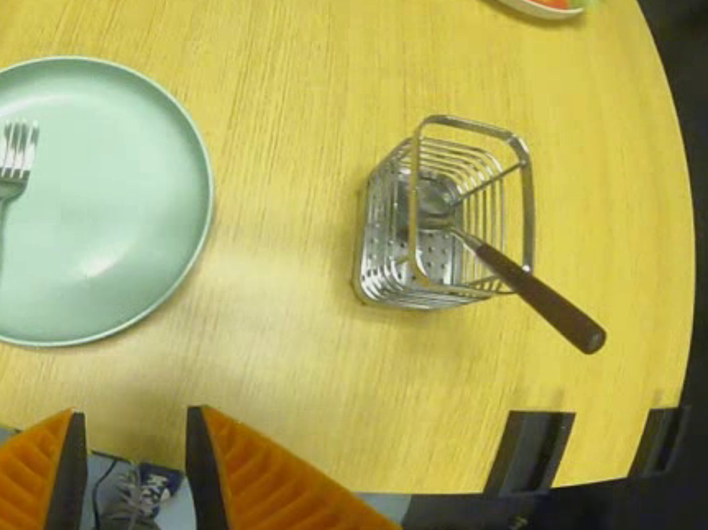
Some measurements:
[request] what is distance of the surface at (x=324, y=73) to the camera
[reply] 38.0 cm
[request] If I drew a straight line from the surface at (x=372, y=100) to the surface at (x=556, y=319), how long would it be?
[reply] 23.6 cm
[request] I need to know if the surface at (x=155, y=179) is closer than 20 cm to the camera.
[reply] no
